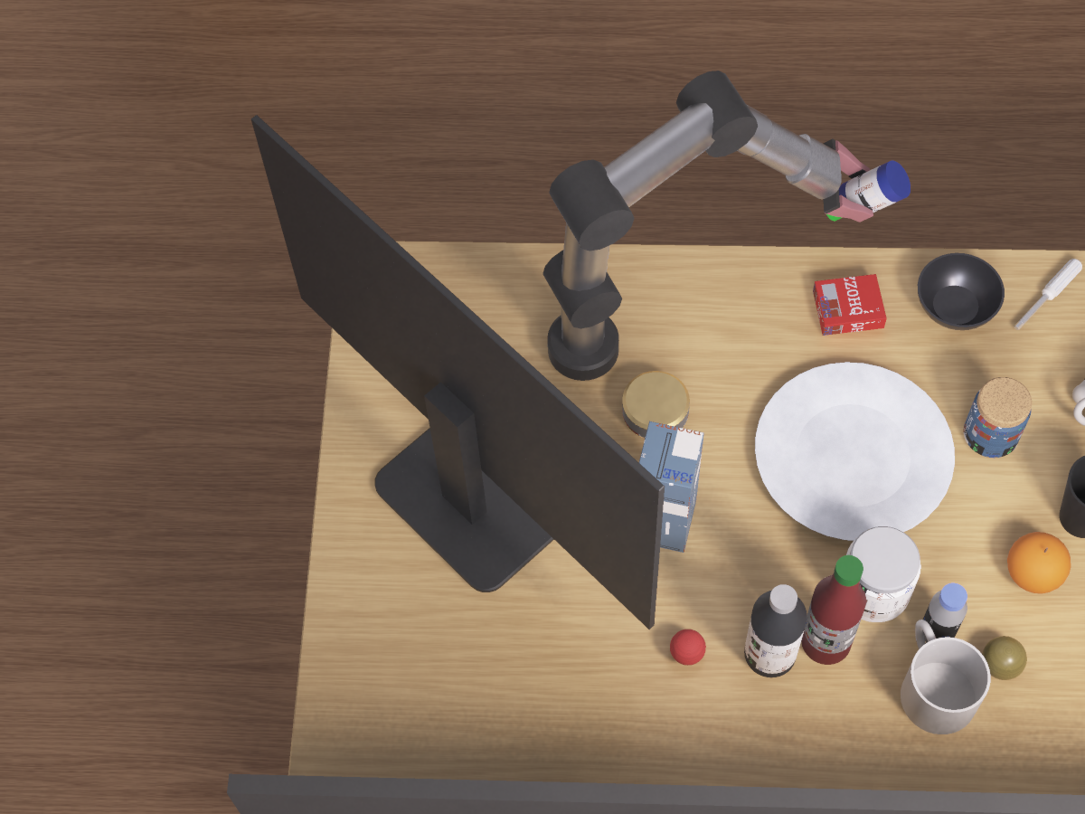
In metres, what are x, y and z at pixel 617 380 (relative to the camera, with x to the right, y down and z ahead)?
(0.096, -0.034, 2.385)

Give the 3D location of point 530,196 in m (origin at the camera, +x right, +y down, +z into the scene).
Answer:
(-0.022, -0.378, 3.326)

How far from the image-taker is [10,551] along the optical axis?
9.960 ft

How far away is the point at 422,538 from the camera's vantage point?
2288 mm

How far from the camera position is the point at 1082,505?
2176mm

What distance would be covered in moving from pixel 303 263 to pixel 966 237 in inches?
58.70

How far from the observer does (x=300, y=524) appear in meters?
3.044

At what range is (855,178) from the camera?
94.37 inches

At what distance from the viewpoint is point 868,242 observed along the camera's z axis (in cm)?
326.2

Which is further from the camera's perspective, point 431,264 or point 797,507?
point 431,264

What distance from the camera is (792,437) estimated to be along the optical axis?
2.333 meters

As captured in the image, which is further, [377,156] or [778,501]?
[377,156]

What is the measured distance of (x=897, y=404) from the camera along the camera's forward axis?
2346mm

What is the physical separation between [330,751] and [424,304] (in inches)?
22.69

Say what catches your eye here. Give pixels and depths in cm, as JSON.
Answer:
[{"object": "ball", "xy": [1004, 657], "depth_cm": 214.8}, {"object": "bowl", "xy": [960, 291], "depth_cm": 242.6}]

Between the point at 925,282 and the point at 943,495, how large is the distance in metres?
0.302

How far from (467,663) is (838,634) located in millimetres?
444

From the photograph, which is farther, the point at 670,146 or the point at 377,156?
the point at 377,156
